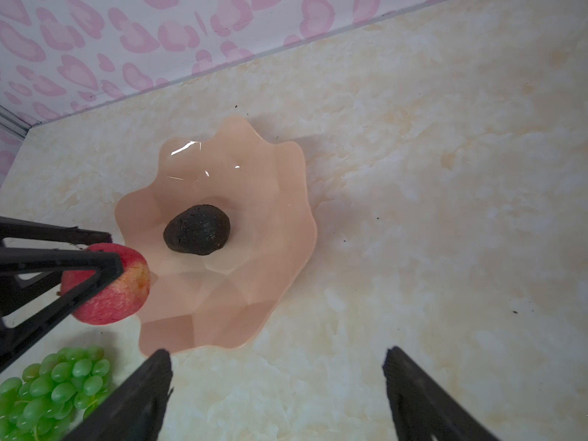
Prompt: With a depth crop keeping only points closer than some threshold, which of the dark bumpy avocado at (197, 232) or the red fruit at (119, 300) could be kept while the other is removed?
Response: the red fruit

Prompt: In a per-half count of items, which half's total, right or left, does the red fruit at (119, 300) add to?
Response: left

